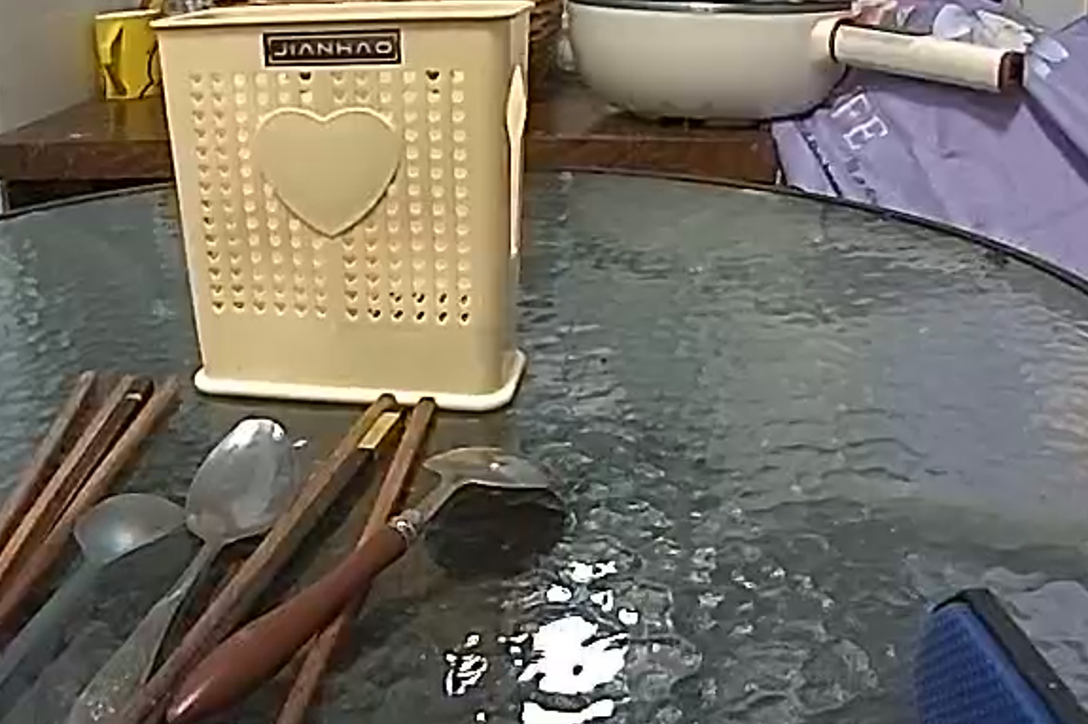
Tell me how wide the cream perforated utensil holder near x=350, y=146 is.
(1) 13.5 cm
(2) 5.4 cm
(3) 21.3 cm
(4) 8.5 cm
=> (1) 13.5 cm
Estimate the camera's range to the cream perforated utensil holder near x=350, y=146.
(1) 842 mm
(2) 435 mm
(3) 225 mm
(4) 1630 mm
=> (2) 435 mm
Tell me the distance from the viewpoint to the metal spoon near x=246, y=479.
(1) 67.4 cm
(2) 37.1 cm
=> (2) 37.1 cm
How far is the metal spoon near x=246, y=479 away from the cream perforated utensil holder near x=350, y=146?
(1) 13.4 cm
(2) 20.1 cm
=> (1) 13.4 cm
